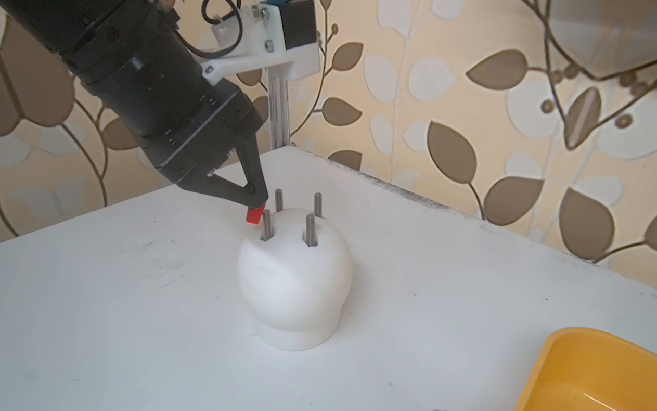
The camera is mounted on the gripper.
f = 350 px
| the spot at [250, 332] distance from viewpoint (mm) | 369 |
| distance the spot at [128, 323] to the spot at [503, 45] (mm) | 575 |
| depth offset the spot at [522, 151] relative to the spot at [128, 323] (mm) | 148 |
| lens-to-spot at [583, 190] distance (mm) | 492 |
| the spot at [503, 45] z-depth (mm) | 499 |
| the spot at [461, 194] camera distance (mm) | 596 |
